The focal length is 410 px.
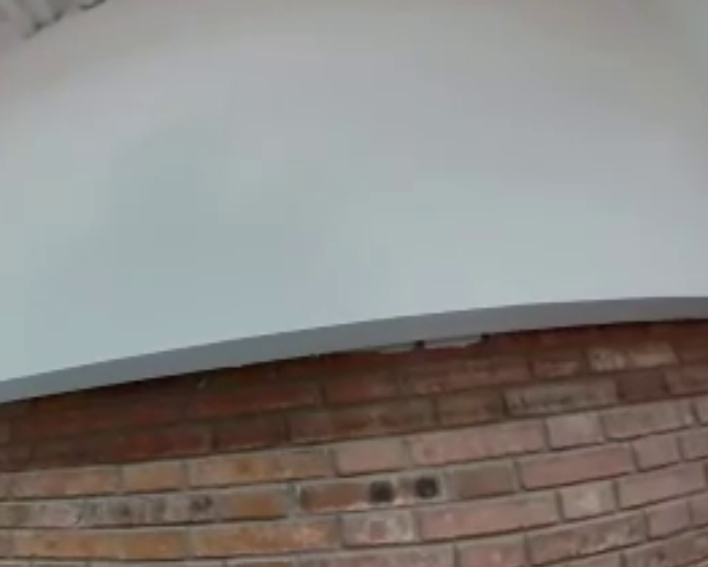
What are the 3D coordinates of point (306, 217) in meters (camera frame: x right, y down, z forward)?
(-0.070, -0.103, 0.681)

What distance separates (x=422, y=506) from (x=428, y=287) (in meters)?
0.319

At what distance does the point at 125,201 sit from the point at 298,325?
399 millimetres

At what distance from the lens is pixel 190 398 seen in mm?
636

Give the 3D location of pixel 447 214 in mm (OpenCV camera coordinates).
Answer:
(144, -107, 710)

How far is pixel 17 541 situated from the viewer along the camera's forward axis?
0.444m

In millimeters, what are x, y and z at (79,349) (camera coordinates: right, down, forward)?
(-400, 79, 524)

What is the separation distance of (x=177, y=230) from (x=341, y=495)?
497mm

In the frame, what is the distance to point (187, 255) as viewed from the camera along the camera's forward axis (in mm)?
628

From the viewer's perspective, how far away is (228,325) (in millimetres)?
568

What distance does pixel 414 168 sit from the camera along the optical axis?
758 millimetres

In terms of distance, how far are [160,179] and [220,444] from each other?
485 mm

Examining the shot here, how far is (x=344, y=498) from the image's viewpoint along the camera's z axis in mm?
586

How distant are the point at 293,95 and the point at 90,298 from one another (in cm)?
55.6

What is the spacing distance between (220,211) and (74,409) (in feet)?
1.436

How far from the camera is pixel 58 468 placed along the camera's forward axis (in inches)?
20.94

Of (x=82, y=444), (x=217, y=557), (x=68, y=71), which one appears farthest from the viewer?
(x=68, y=71)

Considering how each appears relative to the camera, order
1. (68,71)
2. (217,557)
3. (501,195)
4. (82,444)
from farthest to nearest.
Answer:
(68,71) > (501,195) > (82,444) > (217,557)

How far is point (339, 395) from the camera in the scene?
67.2cm

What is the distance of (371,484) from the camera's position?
1.980 ft

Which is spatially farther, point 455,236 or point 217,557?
point 455,236

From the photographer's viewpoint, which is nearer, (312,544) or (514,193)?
(312,544)
